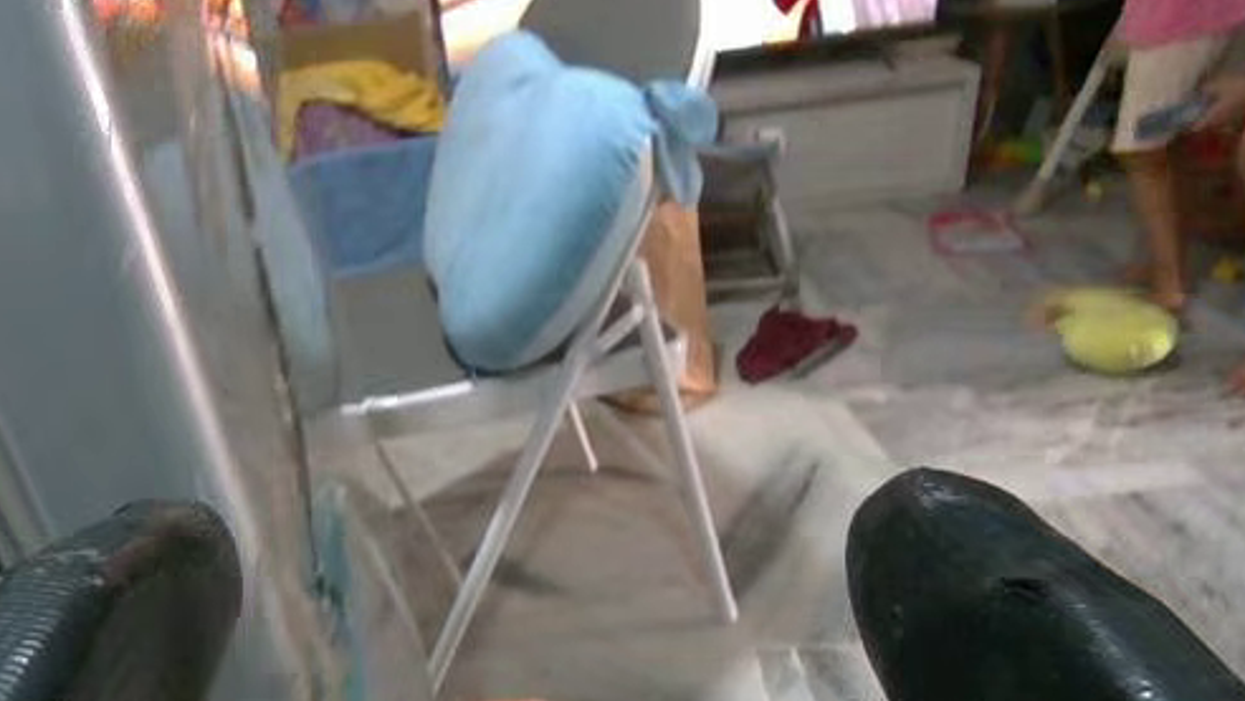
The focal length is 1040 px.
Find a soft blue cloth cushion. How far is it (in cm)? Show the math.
Position in the image: (537, 165)
Edge pixels: (485, 371), (568, 66)
Size in pixels = √((568 - 485)² + (371 - 66)²) = 316 px
Actual size ≈ 30.4 cm
Depth = focal length × actual size / size in pixels = 1040 × 30.4 / 316 = 100.1 cm
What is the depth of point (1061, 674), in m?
0.069
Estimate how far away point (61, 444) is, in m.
0.138
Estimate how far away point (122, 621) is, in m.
0.076
